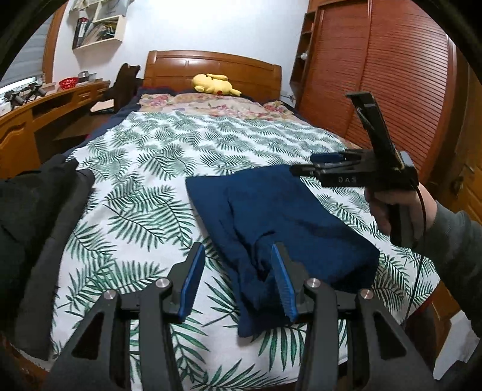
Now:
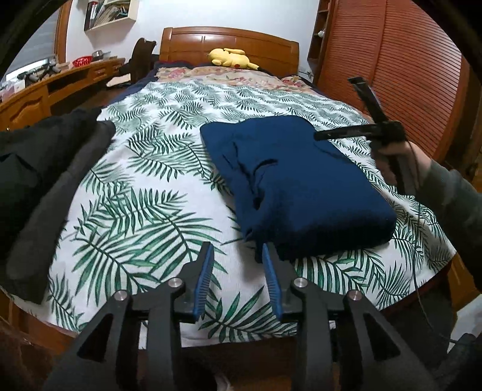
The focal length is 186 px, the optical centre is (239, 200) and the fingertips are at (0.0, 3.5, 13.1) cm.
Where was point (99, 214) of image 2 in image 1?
[89, 290]
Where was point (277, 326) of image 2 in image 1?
[256, 383]
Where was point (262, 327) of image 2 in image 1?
[243, 385]
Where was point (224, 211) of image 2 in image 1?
[204, 290]
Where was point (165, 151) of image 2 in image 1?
[144, 209]
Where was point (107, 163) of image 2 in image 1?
[89, 226]
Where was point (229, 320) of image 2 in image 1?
[215, 383]
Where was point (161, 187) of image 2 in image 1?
[142, 258]
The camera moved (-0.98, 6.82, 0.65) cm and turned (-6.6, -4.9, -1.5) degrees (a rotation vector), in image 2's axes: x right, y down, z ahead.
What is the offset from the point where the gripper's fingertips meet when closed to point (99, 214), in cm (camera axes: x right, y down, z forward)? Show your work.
Match in image 1: (89, 290)
Lens distortion: too large to triangulate
Depth: about 17.2 cm
Right of the camera: about -16.4 cm
Down from the camera: about 1.7 cm
Offset = (right, down, depth) - fingertips = (-16.4, 1.7, 17.2) - (0.0, 3.5, 13.1) = (-16.4, -1.8, 4.1) cm
Would the fingertips close on that exact spot? no
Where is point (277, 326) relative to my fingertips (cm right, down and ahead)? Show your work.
Match in image 1: (256, 383)
Lens distortion: too large to triangulate
Depth: about 13.8 cm
Right of the camera: about 3.4 cm
Down from the camera: about 11.4 cm
Offset = (right, down, depth) - fingertips = (3.4, 11.4, 13.8) - (0.0, 3.5, 13.1) = (3.4, 7.9, 0.7) cm
Would the fingertips close on that exact spot? no
